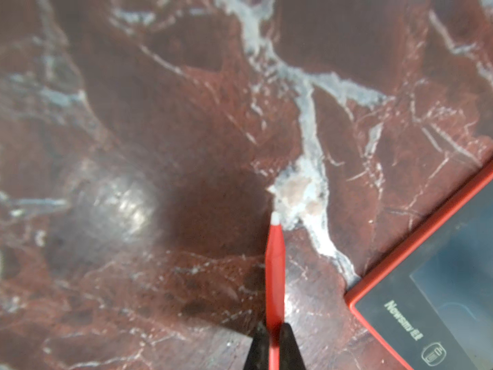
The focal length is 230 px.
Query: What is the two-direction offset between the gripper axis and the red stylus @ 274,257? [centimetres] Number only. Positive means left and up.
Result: [-0.1, +3.6]
